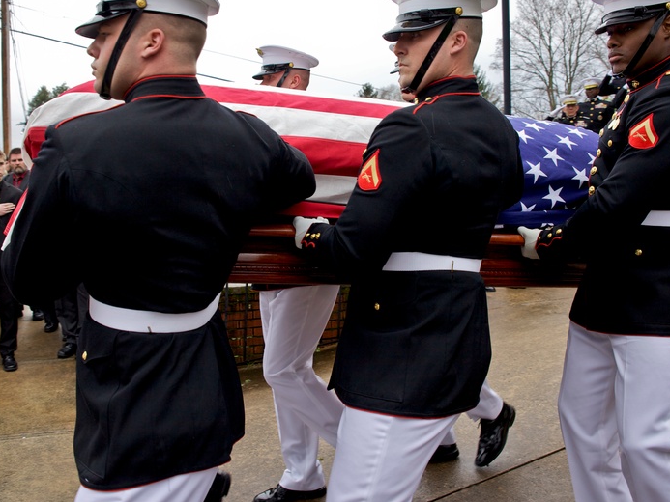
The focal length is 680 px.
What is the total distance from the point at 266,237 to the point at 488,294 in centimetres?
590

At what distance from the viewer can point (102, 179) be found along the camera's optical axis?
1.46 m

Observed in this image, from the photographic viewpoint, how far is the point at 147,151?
1508 mm

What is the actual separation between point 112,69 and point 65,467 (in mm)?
2448

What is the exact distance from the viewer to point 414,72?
2.03m

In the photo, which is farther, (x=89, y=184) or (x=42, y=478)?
(x=42, y=478)

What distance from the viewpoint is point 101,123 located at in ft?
4.94

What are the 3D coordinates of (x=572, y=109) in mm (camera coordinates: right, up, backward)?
(3066, 1832, -8800)

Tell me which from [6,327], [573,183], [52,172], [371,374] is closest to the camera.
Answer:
[52,172]

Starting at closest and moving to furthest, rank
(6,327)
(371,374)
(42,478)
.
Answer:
(371,374), (42,478), (6,327)

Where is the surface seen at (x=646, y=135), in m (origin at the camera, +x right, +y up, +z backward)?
(0.95, 0.35, -2.09)

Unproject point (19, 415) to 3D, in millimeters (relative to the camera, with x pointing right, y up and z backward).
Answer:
(-1933, -1009, -4157)

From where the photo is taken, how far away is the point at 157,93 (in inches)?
62.9

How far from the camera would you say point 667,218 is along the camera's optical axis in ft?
7.10

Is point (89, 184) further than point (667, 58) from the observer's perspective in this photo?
No

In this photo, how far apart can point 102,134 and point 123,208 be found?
0.17m

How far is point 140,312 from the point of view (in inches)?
62.2

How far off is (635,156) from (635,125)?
0.13m

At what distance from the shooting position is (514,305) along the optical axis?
6757 mm

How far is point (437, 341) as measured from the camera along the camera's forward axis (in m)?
1.87

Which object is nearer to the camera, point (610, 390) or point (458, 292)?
point (458, 292)

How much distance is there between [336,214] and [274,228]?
0.35m

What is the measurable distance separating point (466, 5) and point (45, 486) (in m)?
2.77
